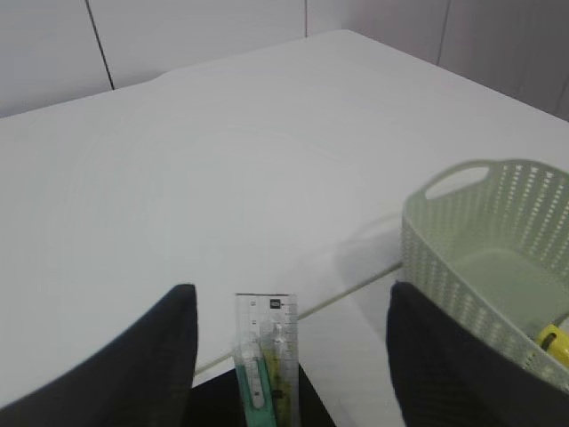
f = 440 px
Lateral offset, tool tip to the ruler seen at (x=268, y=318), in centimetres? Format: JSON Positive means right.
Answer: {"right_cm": -1.1}
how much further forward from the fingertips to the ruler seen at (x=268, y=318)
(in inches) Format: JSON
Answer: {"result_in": 2.8}
